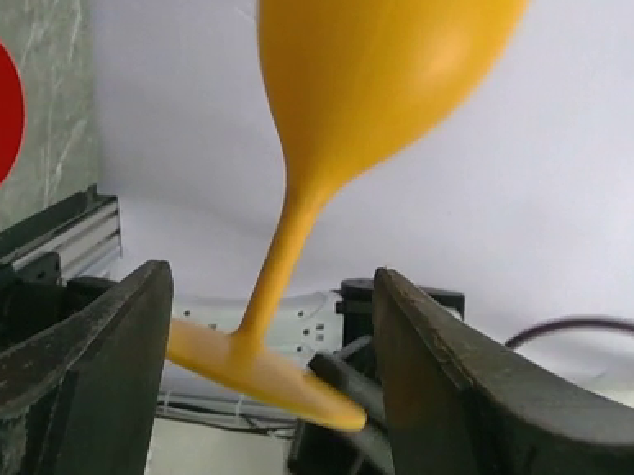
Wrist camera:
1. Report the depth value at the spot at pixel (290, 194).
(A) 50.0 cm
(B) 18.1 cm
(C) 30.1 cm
B
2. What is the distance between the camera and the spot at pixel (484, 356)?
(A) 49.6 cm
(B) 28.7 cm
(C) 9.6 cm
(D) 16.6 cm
C
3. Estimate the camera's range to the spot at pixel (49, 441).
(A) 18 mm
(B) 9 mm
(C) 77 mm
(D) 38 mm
C
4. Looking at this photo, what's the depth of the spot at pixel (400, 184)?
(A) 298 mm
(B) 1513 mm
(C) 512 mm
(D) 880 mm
D
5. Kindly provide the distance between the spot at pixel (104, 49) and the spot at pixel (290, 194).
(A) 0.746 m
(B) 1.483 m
A
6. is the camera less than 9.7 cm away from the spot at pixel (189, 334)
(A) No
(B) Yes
A
